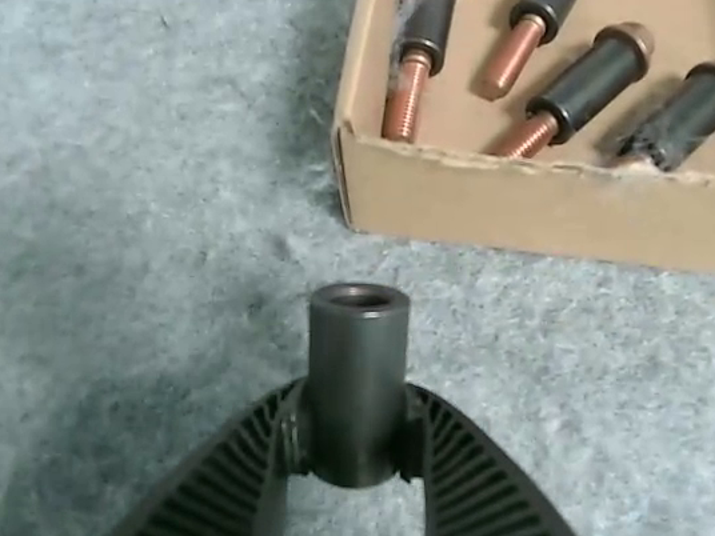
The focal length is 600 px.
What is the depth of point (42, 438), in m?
0.16
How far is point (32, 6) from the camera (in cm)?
22.1
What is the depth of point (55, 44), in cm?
21.3
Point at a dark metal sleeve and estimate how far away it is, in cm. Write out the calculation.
Position in the image: (354, 392)
Edge pixels: (306, 383), (405, 387)
Apparent size = √((405 - 306)² + (387 - 383)²) = 99 px
Actual size ≈ 1.9 cm
Depth = focal length × actual size / apparent size = 600 × 1.9 / 99 = 11.5 cm
